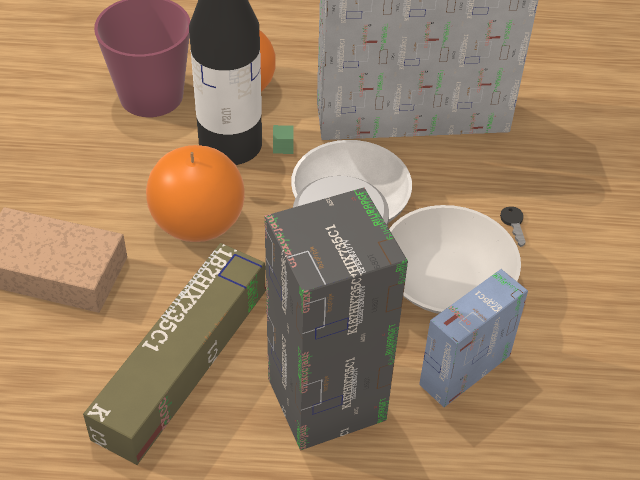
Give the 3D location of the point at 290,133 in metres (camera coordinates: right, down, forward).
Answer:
(-0.027, -0.099, 1.010)

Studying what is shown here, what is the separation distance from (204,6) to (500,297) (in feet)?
1.112

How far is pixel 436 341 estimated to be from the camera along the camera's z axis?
79.9cm

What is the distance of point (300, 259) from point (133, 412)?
0.646 ft

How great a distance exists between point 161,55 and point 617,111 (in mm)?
448

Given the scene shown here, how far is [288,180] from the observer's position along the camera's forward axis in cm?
99.8

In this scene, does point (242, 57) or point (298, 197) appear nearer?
point (298, 197)

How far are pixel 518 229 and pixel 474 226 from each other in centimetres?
4.8

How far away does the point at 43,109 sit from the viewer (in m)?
1.052

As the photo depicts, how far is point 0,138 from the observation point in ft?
3.361

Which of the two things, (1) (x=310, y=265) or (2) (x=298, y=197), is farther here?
(2) (x=298, y=197)

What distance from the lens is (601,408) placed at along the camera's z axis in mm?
847

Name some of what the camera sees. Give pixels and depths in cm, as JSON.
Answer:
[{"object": "key", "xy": [514, 222], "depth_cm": 96.6}, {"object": "block", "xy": [283, 139], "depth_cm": 100.6}]

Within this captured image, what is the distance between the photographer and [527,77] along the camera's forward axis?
1.099 m

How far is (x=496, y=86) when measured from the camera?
999 mm

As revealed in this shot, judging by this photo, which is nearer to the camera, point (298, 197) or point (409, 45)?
point (298, 197)

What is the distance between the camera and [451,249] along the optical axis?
94.3 centimetres

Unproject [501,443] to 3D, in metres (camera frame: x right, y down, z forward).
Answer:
(0.138, 0.155, 0.824)
